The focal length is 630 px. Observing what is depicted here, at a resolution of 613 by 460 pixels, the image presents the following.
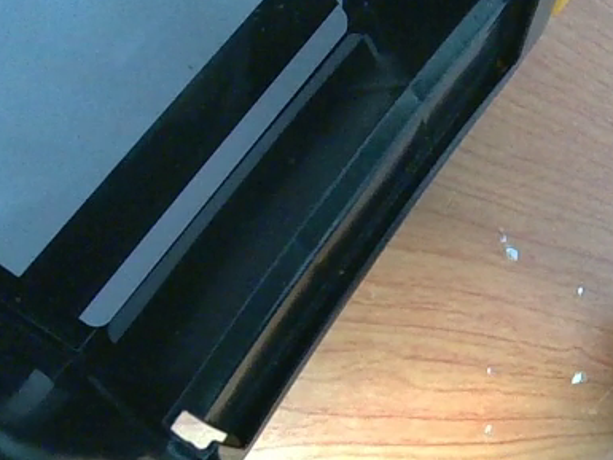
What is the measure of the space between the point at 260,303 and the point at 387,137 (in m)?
0.033

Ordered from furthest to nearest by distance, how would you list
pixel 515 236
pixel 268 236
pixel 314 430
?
pixel 515 236 → pixel 314 430 → pixel 268 236

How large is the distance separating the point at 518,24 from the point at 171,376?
88mm

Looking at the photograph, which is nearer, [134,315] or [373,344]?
[134,315]

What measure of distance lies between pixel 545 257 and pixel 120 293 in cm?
12.0

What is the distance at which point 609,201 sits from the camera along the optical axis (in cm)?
19.0

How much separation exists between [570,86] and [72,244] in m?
0.144

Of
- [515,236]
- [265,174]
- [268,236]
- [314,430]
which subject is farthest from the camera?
[515,236]

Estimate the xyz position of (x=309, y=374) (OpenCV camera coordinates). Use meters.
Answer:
(0.001, 0.034, 0.143)

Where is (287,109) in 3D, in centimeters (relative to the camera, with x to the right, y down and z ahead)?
(-0.4, -2.5, 13.5)

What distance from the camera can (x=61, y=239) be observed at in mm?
118

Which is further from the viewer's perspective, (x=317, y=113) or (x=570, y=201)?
(x=570, y=201)

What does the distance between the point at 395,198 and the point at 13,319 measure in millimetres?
71

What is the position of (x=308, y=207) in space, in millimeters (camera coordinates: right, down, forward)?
(0, -3, 97)

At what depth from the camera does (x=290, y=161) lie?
116 millimetres

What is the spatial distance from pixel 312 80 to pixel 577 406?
0.425 ft

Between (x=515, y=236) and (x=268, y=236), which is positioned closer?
(x=268, y=236)

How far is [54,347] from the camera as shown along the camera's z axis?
114mm

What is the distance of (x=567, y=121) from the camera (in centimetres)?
18.1

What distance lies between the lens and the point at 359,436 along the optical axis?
149 millimetres

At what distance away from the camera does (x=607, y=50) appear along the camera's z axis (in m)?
0.188

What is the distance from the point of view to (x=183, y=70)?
0.423ft

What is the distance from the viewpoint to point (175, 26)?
0.128m
